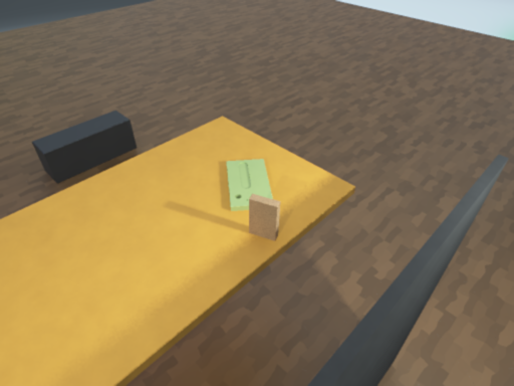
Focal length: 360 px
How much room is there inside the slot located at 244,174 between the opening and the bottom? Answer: 0.2 inches
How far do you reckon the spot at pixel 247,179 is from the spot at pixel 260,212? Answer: 9.0 inches
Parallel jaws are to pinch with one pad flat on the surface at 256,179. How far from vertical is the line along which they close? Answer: 1 deg
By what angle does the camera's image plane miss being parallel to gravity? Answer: 41 deg
